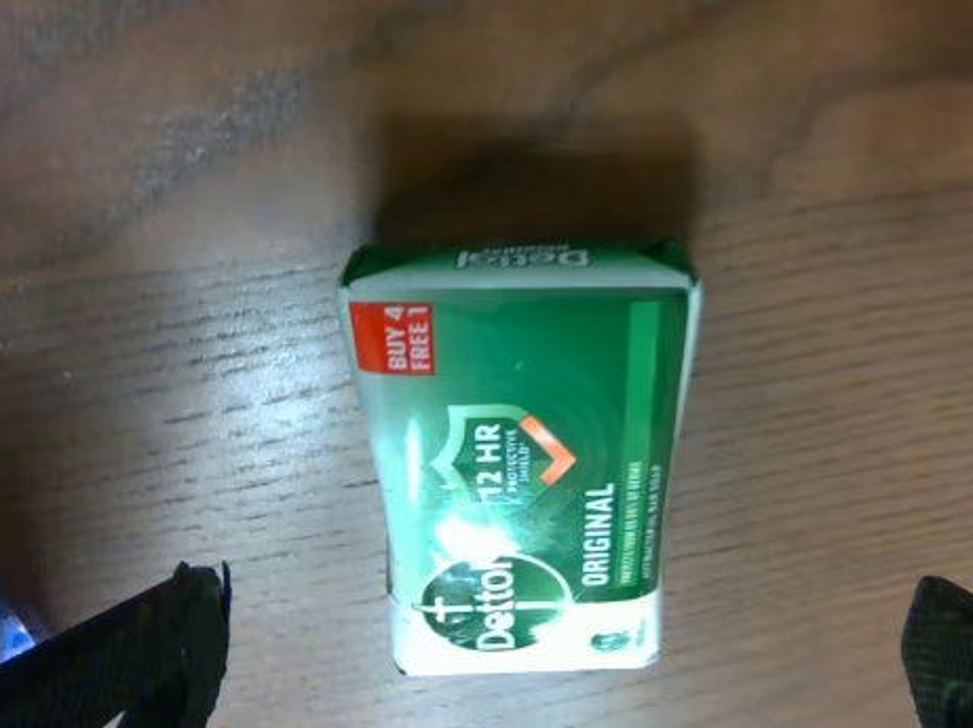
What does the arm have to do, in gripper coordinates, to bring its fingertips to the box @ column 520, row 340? 0.6 centimeters left; 3.4 centimeters up; 2.3 centimeters forward.
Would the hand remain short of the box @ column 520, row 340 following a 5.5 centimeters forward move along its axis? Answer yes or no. No.
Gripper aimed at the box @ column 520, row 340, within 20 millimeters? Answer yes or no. No.
